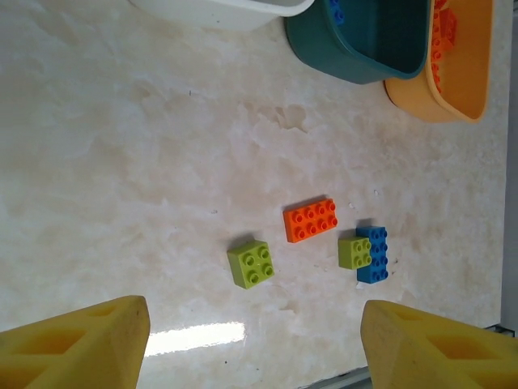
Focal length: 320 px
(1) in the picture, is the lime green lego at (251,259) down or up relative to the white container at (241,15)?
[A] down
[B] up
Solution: [A] down
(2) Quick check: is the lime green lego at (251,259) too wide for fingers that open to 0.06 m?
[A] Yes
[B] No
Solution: [B] No
